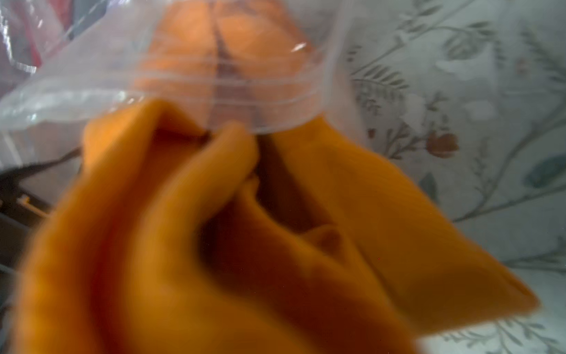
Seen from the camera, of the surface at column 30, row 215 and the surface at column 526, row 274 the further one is the surface at column 30, row 215.
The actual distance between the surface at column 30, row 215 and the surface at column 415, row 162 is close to 10 in.
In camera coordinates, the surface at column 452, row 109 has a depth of 5 in.
